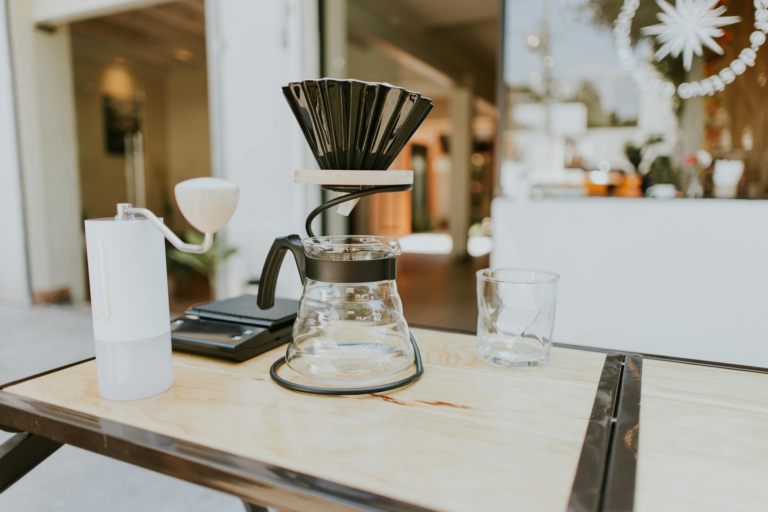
How wide should I open the fingers to get around the black metal pour-over stand at 311,217? 0.118 m
How long is the white hand coffee grinder at 144,286 in reality? 0.177 m
Before the grasp: does the white hand coffee grinder at 144,286 fit within a 0.1 m grip aperture? Reply YES or NO. YES
Okay, and how long is the black metal pour-over stand at 311,217? 0.180 m
I'd like the distance from the camera to the black ceramic pour-over dripper at 355,120. 0.489 m
Would you say the black metal pour-over stand at 311,217 or the black silicone scale mat at 249,309 is farther from the camera? the black silicone scale mat
